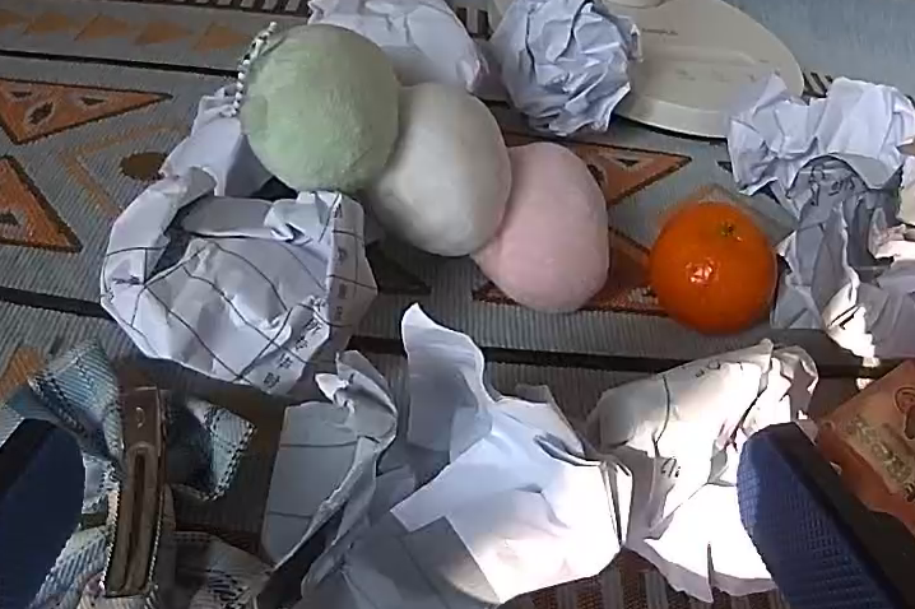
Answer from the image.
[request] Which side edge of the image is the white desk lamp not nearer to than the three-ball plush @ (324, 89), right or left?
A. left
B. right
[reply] A
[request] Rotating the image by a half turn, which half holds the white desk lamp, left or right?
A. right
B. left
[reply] B
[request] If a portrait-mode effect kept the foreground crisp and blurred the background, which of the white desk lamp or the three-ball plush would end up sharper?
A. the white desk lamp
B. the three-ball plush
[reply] B
